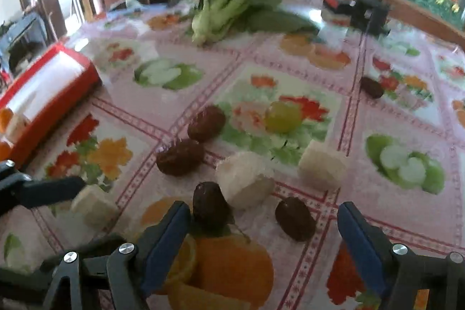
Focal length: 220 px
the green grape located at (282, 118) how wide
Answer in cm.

2.7

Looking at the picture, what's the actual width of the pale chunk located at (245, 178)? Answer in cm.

2.9

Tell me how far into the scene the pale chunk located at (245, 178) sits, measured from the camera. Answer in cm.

10.9

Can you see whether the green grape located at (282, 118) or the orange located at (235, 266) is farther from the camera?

green grape

